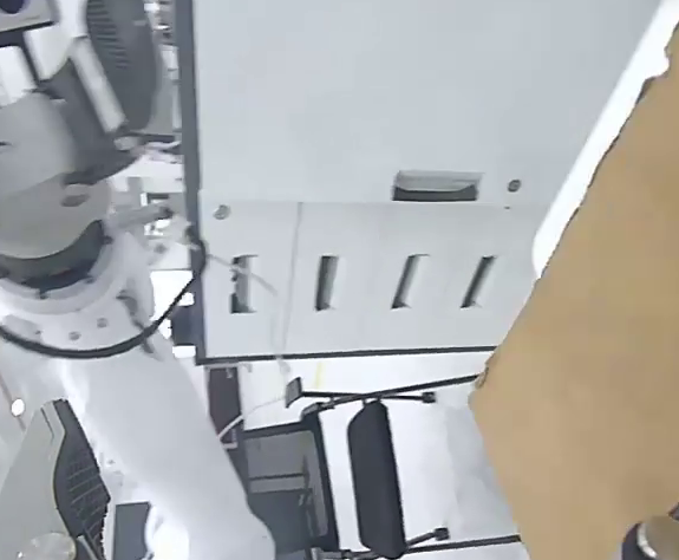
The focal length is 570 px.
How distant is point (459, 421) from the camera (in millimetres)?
1734

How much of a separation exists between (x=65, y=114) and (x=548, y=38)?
62.5cm

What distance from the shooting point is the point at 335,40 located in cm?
62.2

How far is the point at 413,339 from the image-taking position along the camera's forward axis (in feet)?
3.277

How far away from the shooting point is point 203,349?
2.985 feet

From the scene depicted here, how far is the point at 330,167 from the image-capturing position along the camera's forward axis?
2.386 feet

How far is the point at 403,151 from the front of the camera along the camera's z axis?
73.8 centimetres

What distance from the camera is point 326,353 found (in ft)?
3.223

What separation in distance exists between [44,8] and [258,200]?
462mm

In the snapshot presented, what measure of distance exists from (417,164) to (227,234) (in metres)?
0.265

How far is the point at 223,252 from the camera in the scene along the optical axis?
2.567 feet

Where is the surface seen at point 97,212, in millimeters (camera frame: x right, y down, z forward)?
(-112, -27, 264)

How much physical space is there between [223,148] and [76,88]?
0.452m

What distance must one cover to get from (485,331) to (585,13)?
53.3 cm

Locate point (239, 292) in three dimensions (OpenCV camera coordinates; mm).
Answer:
(-152, 32, 840)

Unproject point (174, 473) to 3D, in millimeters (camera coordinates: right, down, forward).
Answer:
(-123, 147, 407)

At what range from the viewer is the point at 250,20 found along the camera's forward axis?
0.587m

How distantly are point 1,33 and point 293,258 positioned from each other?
1.831ft
